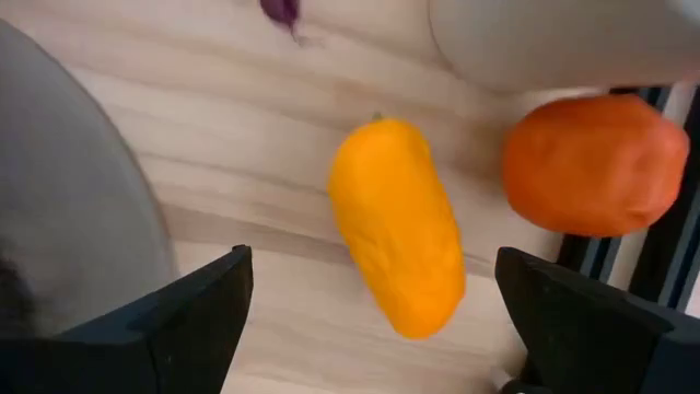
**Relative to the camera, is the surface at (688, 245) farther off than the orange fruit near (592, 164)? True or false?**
true

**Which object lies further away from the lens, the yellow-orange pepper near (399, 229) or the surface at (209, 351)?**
yellow-orange pepper near (399, 229)

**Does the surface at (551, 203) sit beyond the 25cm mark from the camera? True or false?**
false

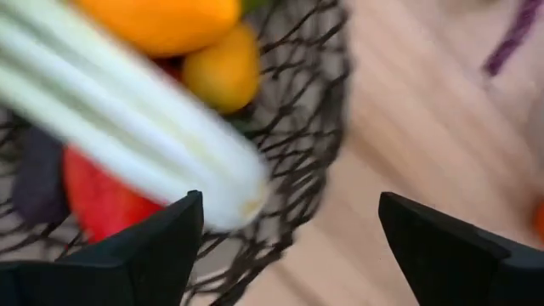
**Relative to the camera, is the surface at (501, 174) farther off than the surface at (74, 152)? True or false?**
true

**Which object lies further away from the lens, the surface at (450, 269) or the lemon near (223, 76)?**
lemon near (223, 76)

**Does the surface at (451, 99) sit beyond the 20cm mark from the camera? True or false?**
true

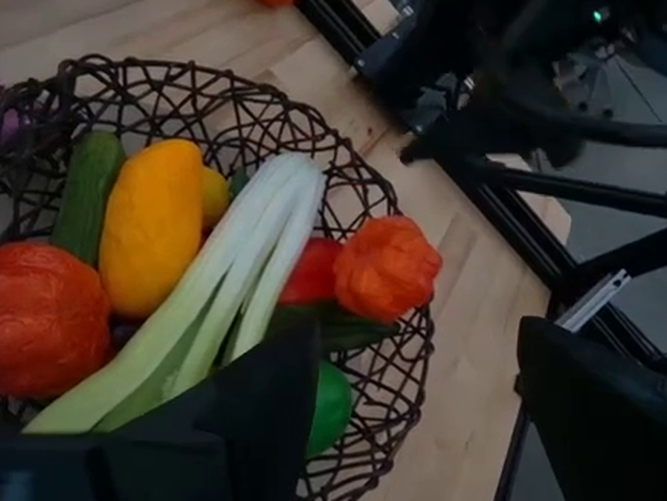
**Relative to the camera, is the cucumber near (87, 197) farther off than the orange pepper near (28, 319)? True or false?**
true

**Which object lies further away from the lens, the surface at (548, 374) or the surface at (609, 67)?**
surface at (609, 67)

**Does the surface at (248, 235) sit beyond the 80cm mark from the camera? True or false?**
false

